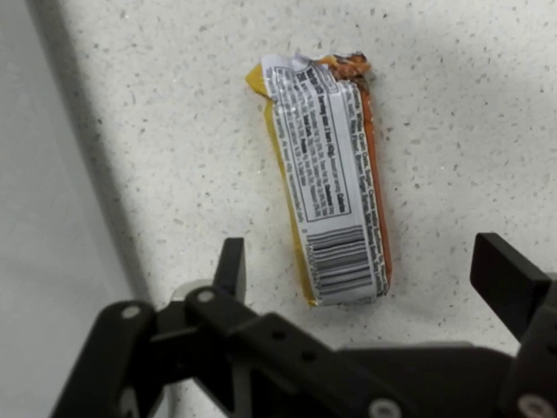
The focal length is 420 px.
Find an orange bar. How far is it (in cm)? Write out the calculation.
Location: (328, 186)
Edge pixels: (306, 56), (333, 305)
Size in the image = √((333 - 306)² + (305 - 56)²) = 250 px
Actual size ≈ 11.1 cm
Distance = focal length · actual size / size in the image = 420 · 11.1 / 250 = 18.6 cm
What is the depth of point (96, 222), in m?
0.194
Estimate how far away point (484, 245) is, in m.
0.152
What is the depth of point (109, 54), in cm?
17.9
